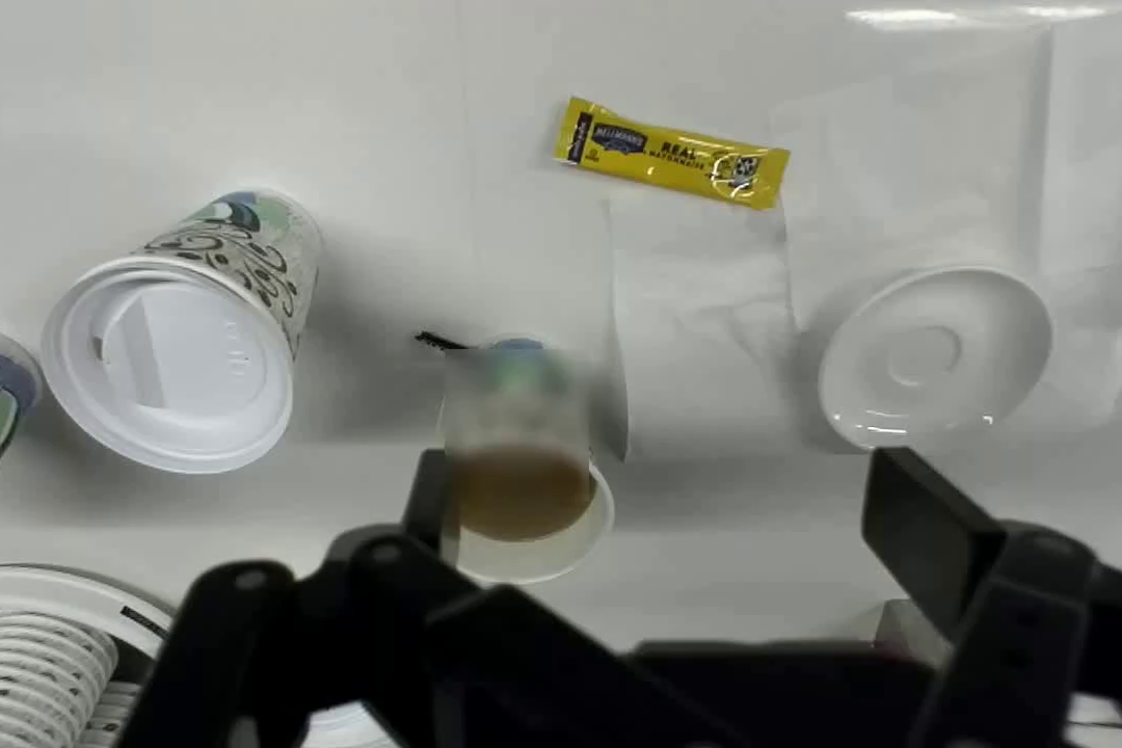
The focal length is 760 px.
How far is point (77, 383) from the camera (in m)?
0.293
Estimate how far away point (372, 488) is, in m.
0.483
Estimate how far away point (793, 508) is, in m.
0.488
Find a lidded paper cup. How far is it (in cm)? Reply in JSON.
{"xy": [196, 364], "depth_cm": 29.8}
